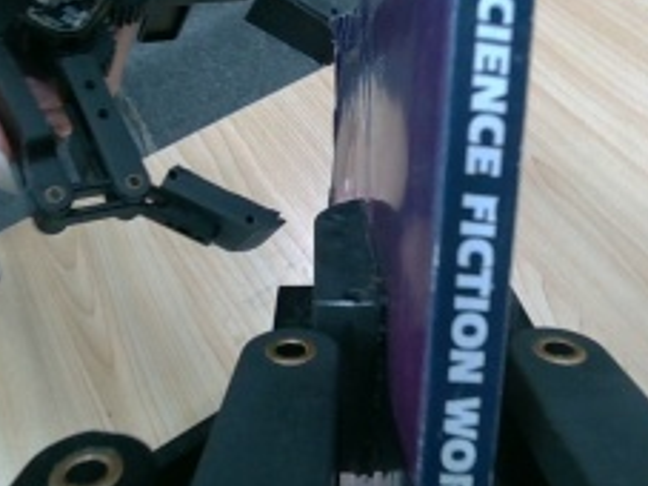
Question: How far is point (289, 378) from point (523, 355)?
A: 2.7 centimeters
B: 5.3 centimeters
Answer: A

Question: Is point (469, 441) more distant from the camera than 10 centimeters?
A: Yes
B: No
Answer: B

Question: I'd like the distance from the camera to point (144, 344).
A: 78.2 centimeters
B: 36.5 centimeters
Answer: B

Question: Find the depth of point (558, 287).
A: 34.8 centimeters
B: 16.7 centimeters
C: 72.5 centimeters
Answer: A

